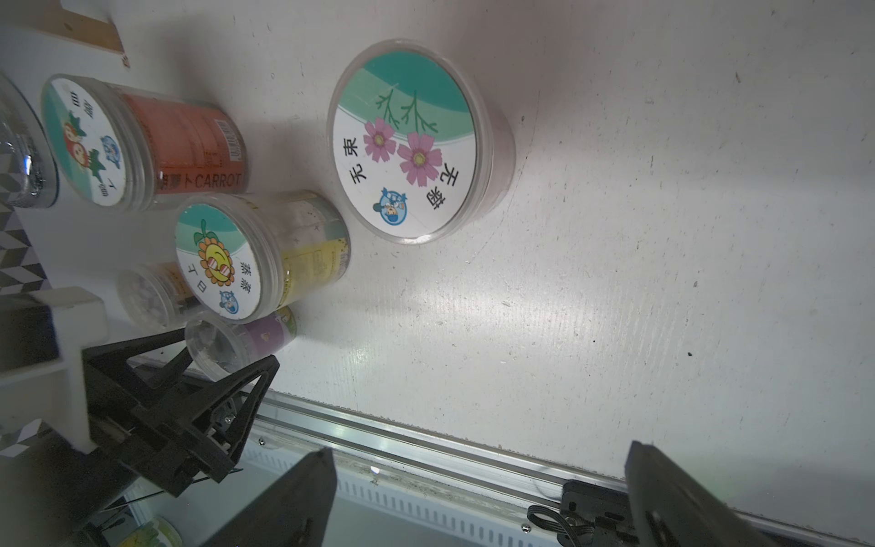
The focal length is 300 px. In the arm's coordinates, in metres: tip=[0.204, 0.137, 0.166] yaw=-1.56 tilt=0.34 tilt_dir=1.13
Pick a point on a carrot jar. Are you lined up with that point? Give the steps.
Carrot jar: pixel (190, 151)
Spot straight below the gripper: (524, 293)
Offset right in the image ≈ -0.251 m
Offset up in the image ≈ 0.096 m
Image right, in the arm's axes = (cos(yaw), sin(yaw)) = (cos(-1.56), sin(-1.56)) = (0.011, -1.000)
Image up, in the arm's axes = (-sin(yaw), cos(yaw)) = (1.000, 0.011)
Move = offset right × image right + offset up × image up = -0.251 × (0.011, -1.000) + 0.096 × (1.000, 0.011) = (0.093, 0.252) m
Goal = tip + move = (0.204, 0.137) + (0.093, 0.252) = (0.297, 0.389) m
Length of the move = √(0.093² + 0.252²) = 0.269 m
Lined up (within 0.02 m)? 0.269 ≥ 0.02, so no
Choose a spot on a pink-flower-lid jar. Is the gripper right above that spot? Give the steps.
Pink-flower-lid jar: pixel (406, 142)
Spot straight below the gripper: (524, 293)
Offset right in the image ≈ -0.049 m
Offset up in the image ≈ 0.093 m
Image right, in the arm's axes = (cos(yaw), sin(yaw)) = (cos(-1.56), sin(-1.56)) = (0.011, -1.000)
Image up, in the arm's axes = (-sin(yaw), cos(yaw)) = (1.000, 0.011)
Move = offset right × image right + offset up × image up = -0.049 × (0.011, -1.000) + 0.093 × (1.000, 0.011) = (0.092, 0.050) m
Goal = tip + move = (0.204, 0.137) + (0.092, 0.050) = (0.296, 0.187) m
Length of the move = √(0.092² + 0.050²) = 0.105 m
Lined up (within 0.02 m)? 0.105 ≥ 0.02, so no
